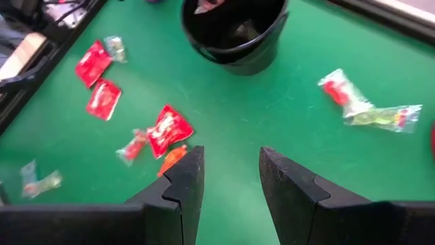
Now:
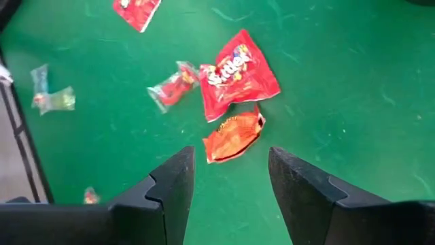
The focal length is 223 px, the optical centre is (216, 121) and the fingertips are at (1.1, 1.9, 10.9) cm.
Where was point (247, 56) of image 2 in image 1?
[172, 117]
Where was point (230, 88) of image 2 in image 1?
[166, 136]
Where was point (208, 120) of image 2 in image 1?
[156, 158]
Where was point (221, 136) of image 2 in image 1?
[166, 165]
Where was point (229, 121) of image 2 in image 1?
[169, 155]
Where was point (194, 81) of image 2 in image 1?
[145, 139]
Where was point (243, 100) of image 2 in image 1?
[174, 141]
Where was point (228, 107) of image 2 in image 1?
[166, 147]
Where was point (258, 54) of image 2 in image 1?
[178, 114]
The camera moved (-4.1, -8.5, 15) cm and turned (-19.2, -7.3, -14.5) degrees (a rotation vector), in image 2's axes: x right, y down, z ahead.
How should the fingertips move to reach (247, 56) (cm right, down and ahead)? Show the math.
Same point in image 1: (172, 117)
Lens distortion: small
Without the rotation = (172, 117) rotated by (19.2, 7.3, 14.5) degrees = (211, 32)
Disparity in x = 211 - 247 = -36 px
Pixels from centre = 211 - 216 = -5 px
Depth = (focal length * move right - pixels from centre * move ahead) / disparity = (223 * (-4.1) - (-5) * 15) / (-36) = (-914.3 - (-75)) / (-36) = -839.3 / (-36) = 23.3 cm
Right of the camera = (x - centre x) * depth / focal length = (247 - 216) * 23.3 / 223 = 3.2 cm
Down from the camera = (y - centre y) * depth / focal length = (56 - 121) * 23.3 / 223 = -6.8 cm
Offset = (right, down, depth) - fingertips = (3.2, -6.8, 23.3) - (1.1, 1.9, 10.9) = (2.1, -8.7, 12.4) cm
If I closed now, would that point be between the fingertips? no
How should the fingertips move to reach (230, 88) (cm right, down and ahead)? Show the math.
Same point in image 1: (166, 136)
Lens distortion: small
Without the rotation = (166, 136) rotated by (19.2, 7.3, 14.5) degrees = (201, 51)
Disparity in y = 51 - 88 = -37 px
Pixels from centre = 51 - 121 = -70 px
Depth = (focal length * move down - pixels from centre * move ahead) / disparity = (223 * (-8.5) - (-70) * 15) / (-37) = (-1895.5 - (-1050)) / (-37) = -845.5 / (-37) = 22.9 cm
Right of the camera = (x - centre x) * depth / focal length = (230 - 216) * 22.9 / 223 = 1.4 cm
Down from the camera = (y - centre y) * depth / focal length = (88 - 121) * 22.9 / 223 = -3.4 cm
Offset = (right, down, depth) - fingertips = (1.4, -3.4, 22.9) - (1.1, 1.9, 10.9) = (0.3, -5.3, 12.0) cm
If I closed now, would that point be between the fingertips? no
